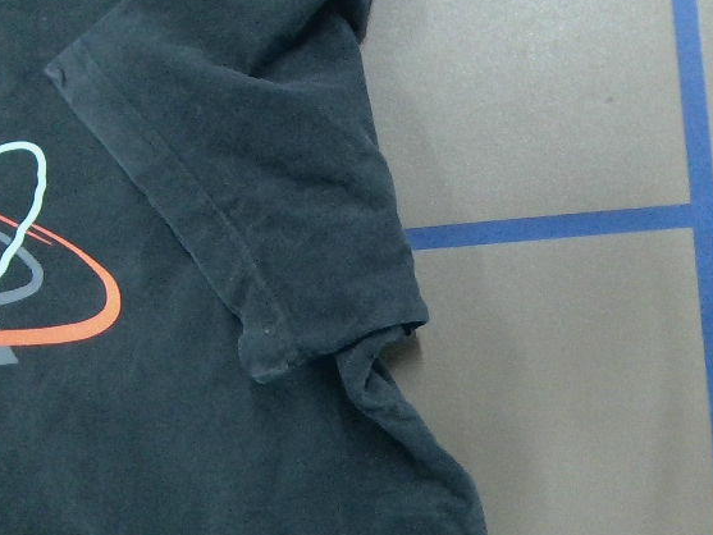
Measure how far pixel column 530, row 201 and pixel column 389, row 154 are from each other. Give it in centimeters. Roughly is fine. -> About 7 centimeters.
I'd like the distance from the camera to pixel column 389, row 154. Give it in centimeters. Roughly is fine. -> About 26 centimeters.
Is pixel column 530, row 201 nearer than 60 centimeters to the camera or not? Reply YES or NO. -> YES.
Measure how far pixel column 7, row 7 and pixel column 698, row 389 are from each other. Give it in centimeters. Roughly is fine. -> About 36 centimeters.
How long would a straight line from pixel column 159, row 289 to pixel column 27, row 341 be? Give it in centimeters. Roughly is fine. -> About 7 centimeters.
